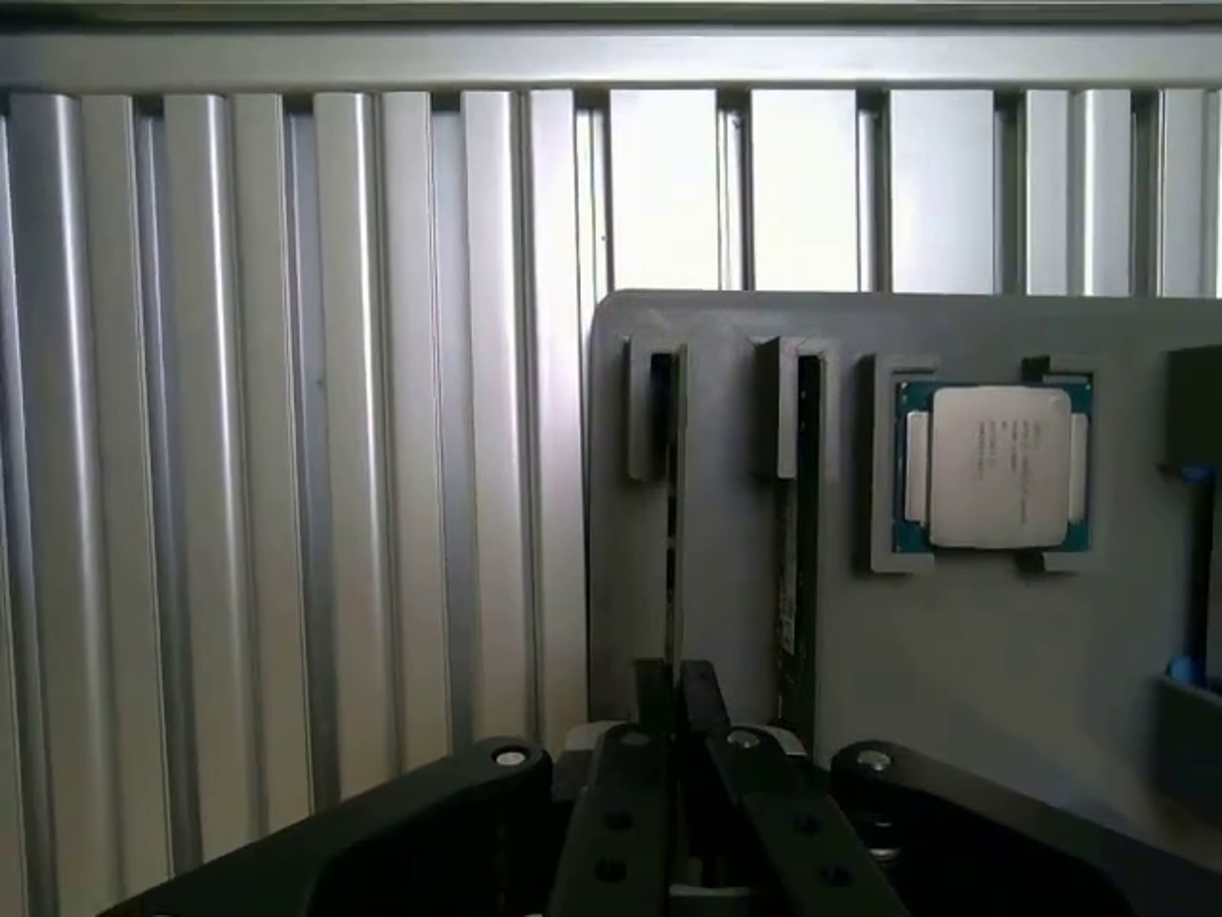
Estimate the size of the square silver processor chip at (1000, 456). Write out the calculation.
Real size ≈ 4.2 cm
Edges: (1000, 386), (1000, 549)
Apparent size = 549 − 386 = 163 px
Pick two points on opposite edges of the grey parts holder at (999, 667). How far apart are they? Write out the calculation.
Real size ≈ 16.9 cm
Edges: (591, 572), (1186, 580)
Apparent size = √((1186 − 591)² + (580 − 572)²) = 595 px
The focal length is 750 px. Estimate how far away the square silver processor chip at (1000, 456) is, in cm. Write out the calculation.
Depth = focal length × real size / apparent size = 750 × 4.2 / 163 = 19.3 cm
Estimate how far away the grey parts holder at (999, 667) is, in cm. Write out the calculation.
Depth = focal length × real size / apparent size = 750 × 16.9 / 595 = 21.3 cm
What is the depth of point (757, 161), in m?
0.210
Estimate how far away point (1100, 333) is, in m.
0.207
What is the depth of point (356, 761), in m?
0.211
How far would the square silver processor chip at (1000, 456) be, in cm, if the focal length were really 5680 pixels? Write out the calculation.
Depth = focal length × real size / apparent size = 5680 × 4.2 / 163 = 146.4 cm
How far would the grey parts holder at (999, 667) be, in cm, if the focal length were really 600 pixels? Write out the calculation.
Depth = focal length × real size / apparent size = 600 × 16.9 / 595 = 17.0 cm
